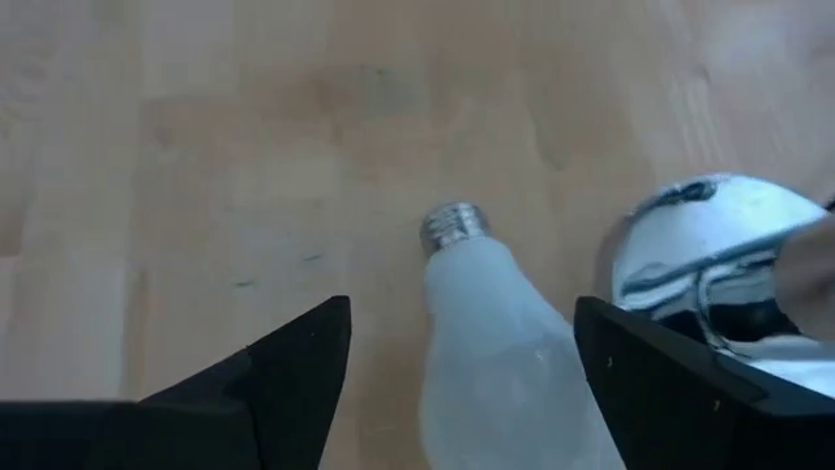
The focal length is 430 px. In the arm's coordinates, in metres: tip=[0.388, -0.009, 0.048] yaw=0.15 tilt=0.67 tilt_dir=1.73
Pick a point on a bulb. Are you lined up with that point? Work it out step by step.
Bulb: at (501, 341)
Spot straight below the gripper: (458, 316)
Gap right in the picture ≈ 0.011 m
Gap up in the picture ≈ -0.008 m
Picture right, in the arm's axes = (cos(yaw), sin(yaw)) = (cos(0.15), sin(0.15)) = (0.989, 0.149)
Picture up, in the arm's axes = (-sin(yaw), cos(yaw)) = (-0.149, 0.989)
Move = gap right · picture right + gap up · picture up = 0.011 · (0.989, 0.149) + (-0.008) · (-0.149, 0.989) = (0.012, -0.006) m
Goal = tip + move = (0.388, -0.009) + (0.012, -0.006) = (0.400, -0.015) m
Distance to move = √(0.012² + (-0.006)²) = 0.013 m
Lined up (within 0.02 m)? 0.013 < 0.02, so yes
